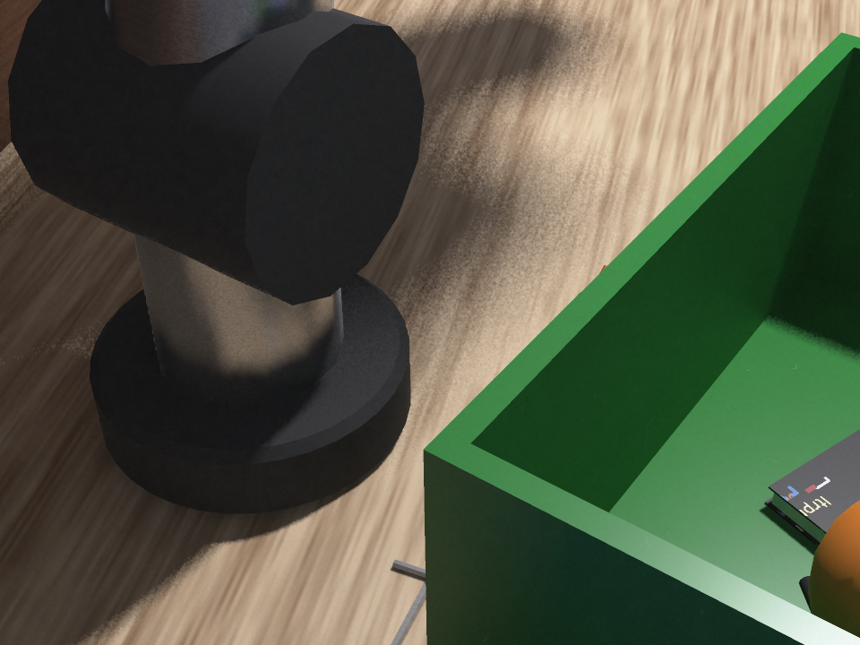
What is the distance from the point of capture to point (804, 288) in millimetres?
599

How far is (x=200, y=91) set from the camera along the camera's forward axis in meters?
0.40

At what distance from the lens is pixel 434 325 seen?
0.58 meters

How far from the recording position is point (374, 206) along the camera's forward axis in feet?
1.51

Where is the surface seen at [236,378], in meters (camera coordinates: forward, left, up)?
(0.486, 0.073, -0.021)

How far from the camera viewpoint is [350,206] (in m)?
0.45

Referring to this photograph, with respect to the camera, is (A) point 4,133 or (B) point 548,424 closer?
(B) point 548,424

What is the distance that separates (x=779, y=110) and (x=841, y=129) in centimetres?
7.6

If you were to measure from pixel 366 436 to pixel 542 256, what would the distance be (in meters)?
0.17

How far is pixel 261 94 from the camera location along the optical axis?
0.39 m

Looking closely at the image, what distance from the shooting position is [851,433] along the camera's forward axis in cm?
52.6

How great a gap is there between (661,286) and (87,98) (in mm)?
203

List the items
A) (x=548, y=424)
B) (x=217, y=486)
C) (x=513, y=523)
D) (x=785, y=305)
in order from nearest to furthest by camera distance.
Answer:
1. (x=513, y=523)
2. (x=548, y=424)
3. (x=217, y=486)
4. (x=785, y=305)

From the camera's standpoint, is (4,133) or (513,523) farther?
(4,133)

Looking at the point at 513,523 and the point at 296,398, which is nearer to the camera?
the point at 513,523

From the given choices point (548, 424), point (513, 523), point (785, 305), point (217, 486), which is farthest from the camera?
point (785, 305)

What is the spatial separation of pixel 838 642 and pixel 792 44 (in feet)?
1.81

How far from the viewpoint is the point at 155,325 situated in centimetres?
49.1

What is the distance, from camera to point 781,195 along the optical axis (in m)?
0.53

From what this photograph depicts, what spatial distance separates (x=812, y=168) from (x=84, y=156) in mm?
304

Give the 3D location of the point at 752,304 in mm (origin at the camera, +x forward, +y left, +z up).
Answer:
(553, -138, 8)

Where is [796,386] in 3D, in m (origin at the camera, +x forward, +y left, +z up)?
(0.548, -0.156, -0.027)

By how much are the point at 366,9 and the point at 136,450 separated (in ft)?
1.40
